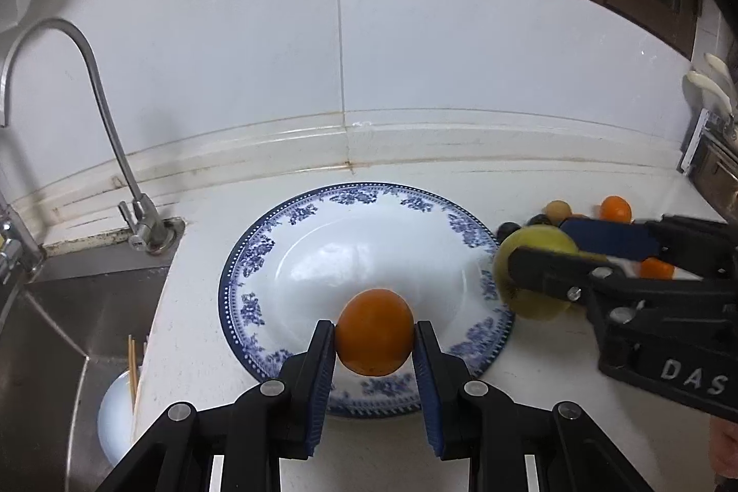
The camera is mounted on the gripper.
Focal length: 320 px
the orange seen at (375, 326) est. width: 2.9 cm
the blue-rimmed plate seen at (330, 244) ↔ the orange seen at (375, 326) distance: 15.7 cm
